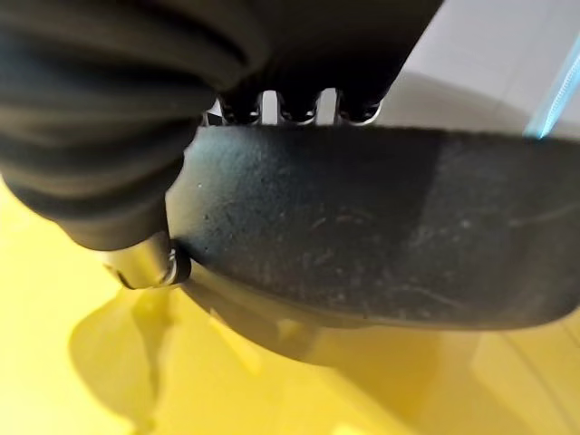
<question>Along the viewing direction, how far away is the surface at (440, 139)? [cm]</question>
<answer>7 centimeters.</answer>
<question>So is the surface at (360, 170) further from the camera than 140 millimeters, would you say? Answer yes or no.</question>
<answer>No.</answer>
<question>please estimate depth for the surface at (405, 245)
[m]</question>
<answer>0.07 meters.</answer>
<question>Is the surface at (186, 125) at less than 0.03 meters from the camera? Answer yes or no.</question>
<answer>No.</answer>
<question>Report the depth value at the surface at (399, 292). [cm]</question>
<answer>8 centimeters.</answer>
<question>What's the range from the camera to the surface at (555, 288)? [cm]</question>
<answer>6 centimeters.</answer>
